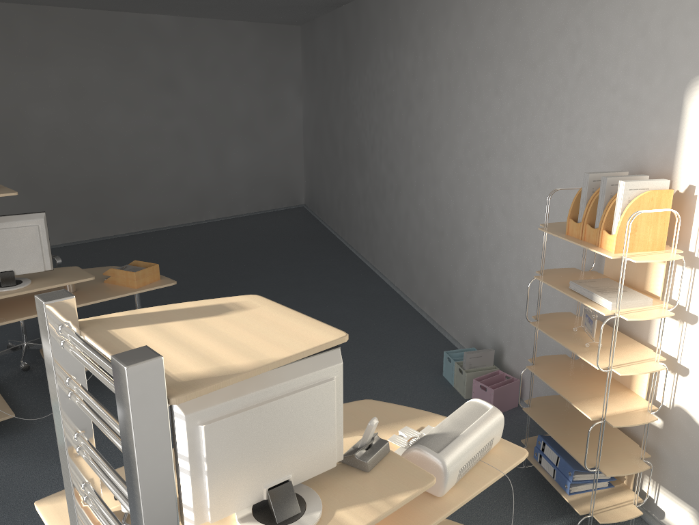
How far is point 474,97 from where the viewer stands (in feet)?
14.4

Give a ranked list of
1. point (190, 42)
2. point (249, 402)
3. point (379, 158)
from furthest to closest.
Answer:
point (190, 42), point (379, 158), point (249, 402)

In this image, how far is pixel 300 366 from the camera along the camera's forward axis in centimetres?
171

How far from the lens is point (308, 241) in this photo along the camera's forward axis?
27.2ft

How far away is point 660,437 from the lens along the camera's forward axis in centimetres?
287

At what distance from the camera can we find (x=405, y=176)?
5.85 m

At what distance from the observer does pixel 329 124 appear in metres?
8.58

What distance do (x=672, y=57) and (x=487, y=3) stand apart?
1.77 meters

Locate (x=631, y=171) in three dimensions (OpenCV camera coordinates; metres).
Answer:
(1.36, -0.44, 2.91)

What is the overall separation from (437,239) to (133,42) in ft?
18.0

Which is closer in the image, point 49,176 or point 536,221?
point 536,221

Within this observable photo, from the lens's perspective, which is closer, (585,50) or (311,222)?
(585,50)

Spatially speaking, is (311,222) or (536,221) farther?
(311,222)

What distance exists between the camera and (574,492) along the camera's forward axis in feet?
9.73

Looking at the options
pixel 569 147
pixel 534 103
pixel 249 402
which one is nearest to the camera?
pixel 249 402

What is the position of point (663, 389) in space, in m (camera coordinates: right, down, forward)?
(1.47, 0.59, 2.83)

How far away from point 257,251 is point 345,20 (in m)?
3.07

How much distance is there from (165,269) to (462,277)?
3.78 meters

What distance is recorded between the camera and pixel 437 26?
16.0 ft

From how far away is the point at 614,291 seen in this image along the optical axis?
8.90 ft

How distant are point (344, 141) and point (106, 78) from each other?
329 centimetres

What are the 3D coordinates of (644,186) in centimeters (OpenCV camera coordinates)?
(121, -31, 248)

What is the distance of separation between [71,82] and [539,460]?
7277mm
